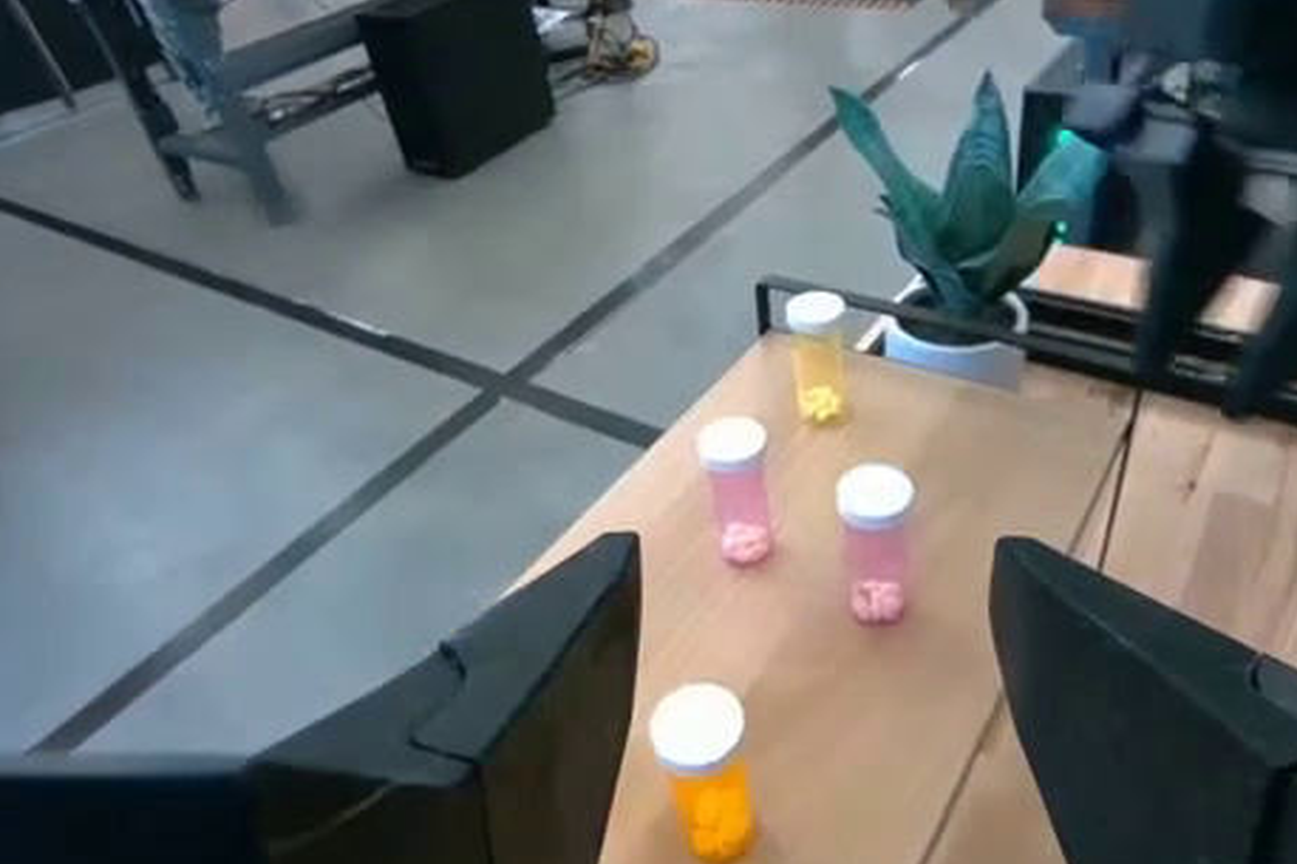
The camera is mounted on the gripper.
For grasp planning: is the width of the yellow bottle seen at <698, 720> less than 10 mm?
[A] Yes
[B] No
[B]

The potted plant seen at <975, 228> is the target. Does the pink medicine bottle seen at <734, 440> need to go farther from the camera or closer to it to reach it? Pick one.
[A] closer
[B] farther
[B]

Which way, left or right, should the yellow bottle seen at <698, 720> be dragged across the image to reach the potted plant seen at <975, 228>?
[A] left
[B] right
[B]

Is the yellow bottle seen at <698, 720> a place that the potted plant seen at <975, 228> reaches by moving closer to the camera or farther from the camera?
[A] closer
[B] farther
[A]

